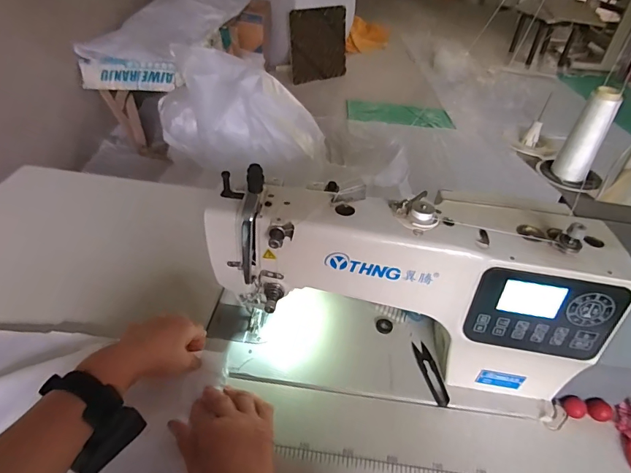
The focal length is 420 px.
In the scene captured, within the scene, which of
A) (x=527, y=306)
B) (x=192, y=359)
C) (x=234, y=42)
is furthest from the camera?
(x=234, y=42)

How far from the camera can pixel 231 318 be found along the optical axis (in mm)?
616

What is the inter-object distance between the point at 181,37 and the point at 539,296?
2435 millimetres

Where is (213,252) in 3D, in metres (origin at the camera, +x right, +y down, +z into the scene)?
(-0.116, 0.018, 0.475)

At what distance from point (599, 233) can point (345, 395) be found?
1.167 feet

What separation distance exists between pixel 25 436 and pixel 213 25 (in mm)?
2520

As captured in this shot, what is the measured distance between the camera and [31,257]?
759mm

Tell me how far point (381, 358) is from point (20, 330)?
50.8cm

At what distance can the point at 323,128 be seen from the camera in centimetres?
288.0

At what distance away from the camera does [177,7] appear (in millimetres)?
2360

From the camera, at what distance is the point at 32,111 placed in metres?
1.92

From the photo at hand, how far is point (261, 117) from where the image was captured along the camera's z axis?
1.73 metres

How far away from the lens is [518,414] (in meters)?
0.54

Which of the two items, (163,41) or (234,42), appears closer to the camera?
(163,41)

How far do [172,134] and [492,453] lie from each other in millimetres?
1724

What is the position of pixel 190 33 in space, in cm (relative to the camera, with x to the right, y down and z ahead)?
(-69.9, -114.2, 233.4)

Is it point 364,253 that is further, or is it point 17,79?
point 17,79

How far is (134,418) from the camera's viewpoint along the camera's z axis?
429 mm

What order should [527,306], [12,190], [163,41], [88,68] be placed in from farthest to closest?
[163,41] > [88,68] > [12,190] > [527,306]

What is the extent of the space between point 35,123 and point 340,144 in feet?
5.51

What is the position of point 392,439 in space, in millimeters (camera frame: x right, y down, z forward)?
(92, 241, 495)

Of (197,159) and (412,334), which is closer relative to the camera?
(412,334)

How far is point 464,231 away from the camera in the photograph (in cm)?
45.1
